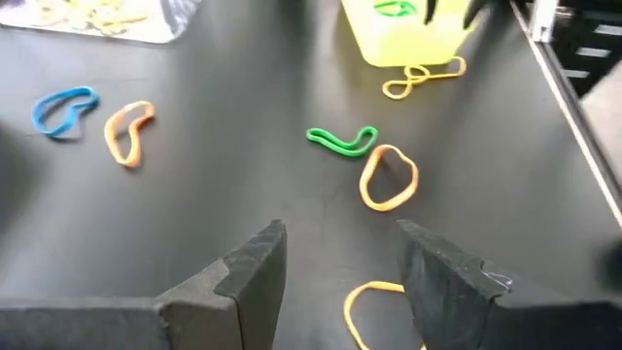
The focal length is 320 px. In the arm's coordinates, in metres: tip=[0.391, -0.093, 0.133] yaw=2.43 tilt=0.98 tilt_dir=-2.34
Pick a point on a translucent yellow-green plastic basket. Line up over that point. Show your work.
Translucent yellow-green plastic basket: pixel (400, 43)
Spot straight below the gripper: (312, 319)
Error right in the picture ~ 0.094 m
Error up in the picture ~ 0.278 m
Picture right, in the arm's axes = (cos(yaw), sin(yaw)) = (cos(2.43), sin(2.43)) = (-0.757, 0.653)
Picture up, in the arm's axes = (-sin(yaw), cos(yaw)) = (-0.653, -0.757)
Move = error right * picture right + error up * picture up = 0.094 * (-0.757, 0.653) + 0.278 * (-0.653, -0.757) = (-0.253, -0.149) m
Goal = tip + move = (0.391, -0.093) + (-0.253, -0.149) = (0.138, -0.242) m
Length of the move = sqrt((-0.253)**2 + (-0.149)**2) = 0.294 m
Lined up already (within 0.02 m)? 0.294 >= 0.02, so no
